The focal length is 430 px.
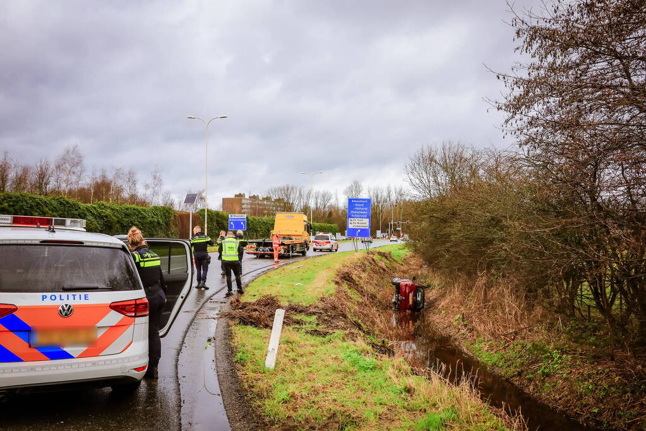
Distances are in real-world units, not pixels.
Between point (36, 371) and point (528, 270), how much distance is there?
25.2 feet

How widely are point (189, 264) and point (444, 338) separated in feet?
25.5

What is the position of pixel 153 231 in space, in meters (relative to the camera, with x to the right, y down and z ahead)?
(-11.78, 1.09, 29.97)

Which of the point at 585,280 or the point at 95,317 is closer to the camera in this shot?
the point at 95,317

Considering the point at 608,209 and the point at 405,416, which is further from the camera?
the point at 608,209

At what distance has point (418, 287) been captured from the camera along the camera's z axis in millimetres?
14422

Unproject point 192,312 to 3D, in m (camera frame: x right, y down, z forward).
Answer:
(-2.76, 2.05, 9.12)

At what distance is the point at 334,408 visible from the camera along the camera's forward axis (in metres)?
4.46

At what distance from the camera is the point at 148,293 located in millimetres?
5059

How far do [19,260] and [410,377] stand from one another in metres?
4.73

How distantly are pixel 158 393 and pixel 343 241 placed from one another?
214 feet

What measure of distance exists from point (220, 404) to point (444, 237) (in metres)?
12.5

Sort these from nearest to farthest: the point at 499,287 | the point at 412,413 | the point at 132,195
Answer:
the point at 412,413 < the point at 499,287 < the point at 132,195

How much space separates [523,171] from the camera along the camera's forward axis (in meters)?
8.55

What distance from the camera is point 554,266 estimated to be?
6551mm

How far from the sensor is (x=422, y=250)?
61.2 ft

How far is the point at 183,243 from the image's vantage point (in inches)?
241

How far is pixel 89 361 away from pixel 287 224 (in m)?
26.3

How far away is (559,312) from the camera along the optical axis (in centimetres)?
914

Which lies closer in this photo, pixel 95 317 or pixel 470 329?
pixel 95 317

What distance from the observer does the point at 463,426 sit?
14.0ft

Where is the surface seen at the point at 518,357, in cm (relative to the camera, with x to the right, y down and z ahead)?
(399, 290, 881)

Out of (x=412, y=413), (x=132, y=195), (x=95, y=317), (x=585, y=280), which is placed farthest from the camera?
(x=132, y=195)
